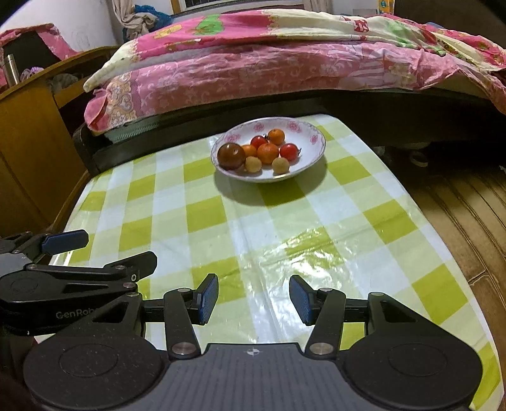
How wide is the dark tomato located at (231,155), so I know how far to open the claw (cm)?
Maybe 4.2 cm.
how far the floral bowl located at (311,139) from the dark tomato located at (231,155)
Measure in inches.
Around 5.6 in.
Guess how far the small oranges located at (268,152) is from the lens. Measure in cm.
The depth is 34.5 cm.
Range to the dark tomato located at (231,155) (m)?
Around 0.326 m.
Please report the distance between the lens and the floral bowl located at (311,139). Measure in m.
It's 0.368 m away.
